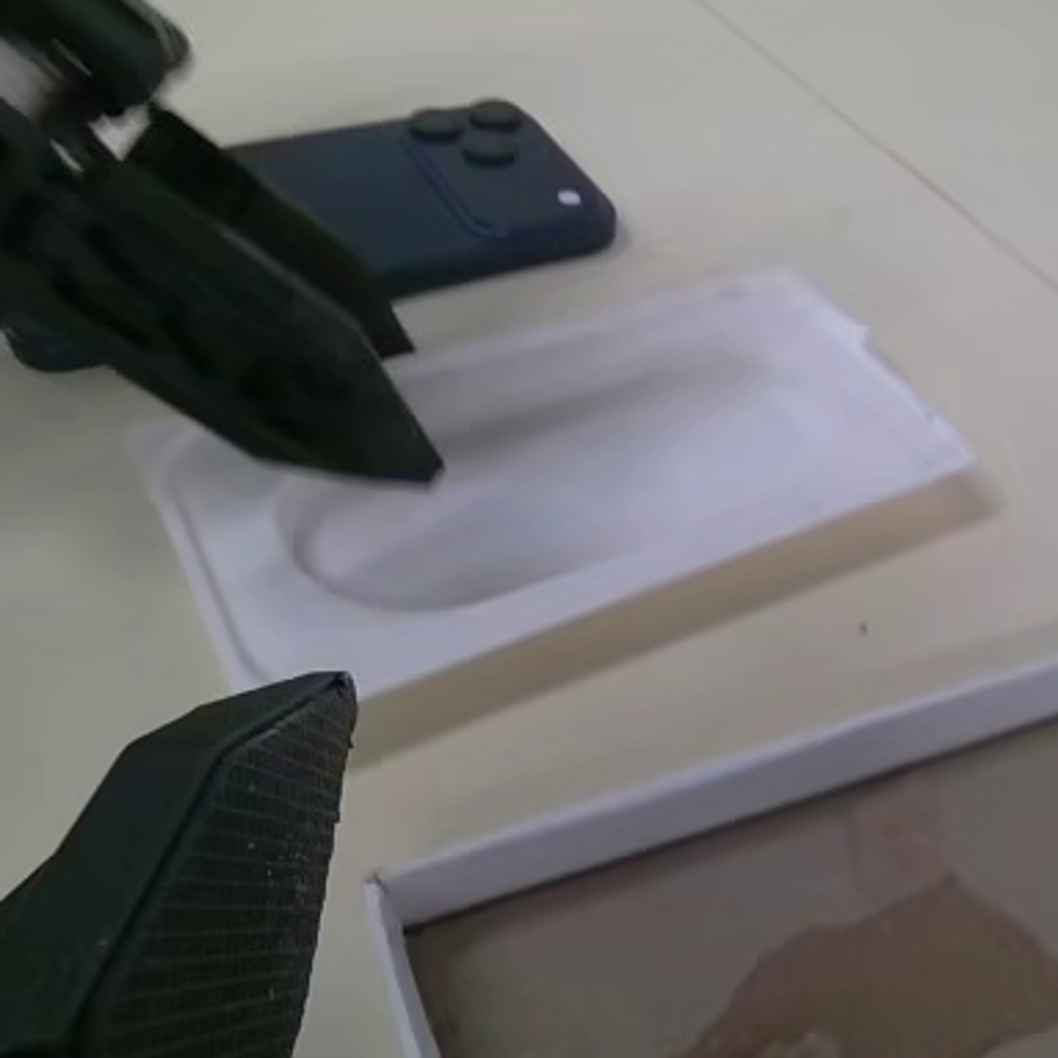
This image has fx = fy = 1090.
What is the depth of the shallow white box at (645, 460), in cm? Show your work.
Physical size ~ 17.4 cm
Opposite edges: (189, 579), (909, 392)
Size in the image = sqrt((909 - 189)**2 + (579 - 392)**2) = 744 px
Depth = focal length * physical size / size in the image = 1090 * 17.4 / 744 = 25.5 cm
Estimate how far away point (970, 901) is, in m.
0.186
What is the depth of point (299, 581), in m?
0.215
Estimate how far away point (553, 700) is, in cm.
20.5
